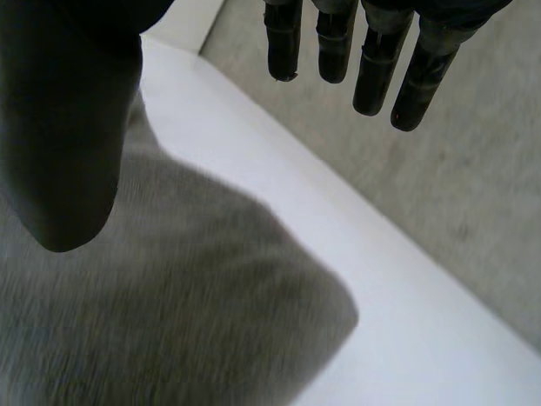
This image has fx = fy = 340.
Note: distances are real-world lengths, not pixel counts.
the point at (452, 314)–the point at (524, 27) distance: 0.459 m.
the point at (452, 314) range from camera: 0.486 m.
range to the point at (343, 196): 0.620 m.
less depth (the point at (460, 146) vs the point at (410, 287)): The point at (410, 287).
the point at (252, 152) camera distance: 0.530 m.
